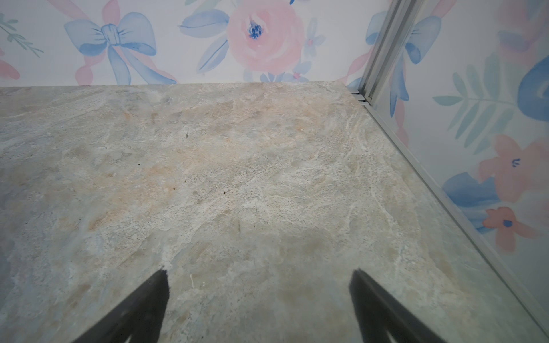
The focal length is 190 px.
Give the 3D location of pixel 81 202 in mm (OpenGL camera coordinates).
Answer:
(-197, -33, -211)

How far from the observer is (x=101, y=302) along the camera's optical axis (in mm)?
154

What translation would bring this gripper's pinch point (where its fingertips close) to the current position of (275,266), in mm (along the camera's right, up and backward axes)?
(14, -32, -82)

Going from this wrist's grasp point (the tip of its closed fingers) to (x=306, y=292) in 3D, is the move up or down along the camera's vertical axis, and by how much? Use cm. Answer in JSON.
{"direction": "down", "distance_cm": 4.7}

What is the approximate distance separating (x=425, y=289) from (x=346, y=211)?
0.284 feet

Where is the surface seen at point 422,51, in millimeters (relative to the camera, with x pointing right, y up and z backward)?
(269, 185, -318)

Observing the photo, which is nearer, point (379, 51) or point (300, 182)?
point (300, 182)

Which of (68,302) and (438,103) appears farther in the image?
(438,103)

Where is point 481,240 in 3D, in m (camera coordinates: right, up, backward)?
(0.276, -0.082, -0.240)

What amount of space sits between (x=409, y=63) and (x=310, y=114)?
0.20 meters

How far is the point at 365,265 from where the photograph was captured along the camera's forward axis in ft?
0.59

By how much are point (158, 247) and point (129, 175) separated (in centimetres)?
10.4

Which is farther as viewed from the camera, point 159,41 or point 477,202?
point 159,41

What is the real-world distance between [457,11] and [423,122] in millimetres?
142

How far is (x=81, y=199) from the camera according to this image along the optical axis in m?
0.21

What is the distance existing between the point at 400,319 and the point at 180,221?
18.9 centimetres

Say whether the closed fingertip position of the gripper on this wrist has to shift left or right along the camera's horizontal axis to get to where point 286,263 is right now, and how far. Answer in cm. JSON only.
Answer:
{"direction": "right", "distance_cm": 2.5}

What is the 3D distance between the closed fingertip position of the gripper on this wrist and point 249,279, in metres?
0.08

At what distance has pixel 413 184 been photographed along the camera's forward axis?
0.793 ft

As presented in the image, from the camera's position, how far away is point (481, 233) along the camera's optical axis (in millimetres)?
252

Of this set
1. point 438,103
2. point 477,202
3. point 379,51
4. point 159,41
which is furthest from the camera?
point 379,51

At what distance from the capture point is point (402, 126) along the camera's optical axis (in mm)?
366

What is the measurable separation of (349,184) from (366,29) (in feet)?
1.03

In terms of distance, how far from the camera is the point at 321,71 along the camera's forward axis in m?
0.41

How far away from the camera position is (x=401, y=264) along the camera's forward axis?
181 mm

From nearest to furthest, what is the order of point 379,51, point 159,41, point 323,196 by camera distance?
point 323,196, point 159,41, point 379,51

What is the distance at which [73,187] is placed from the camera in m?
0.22
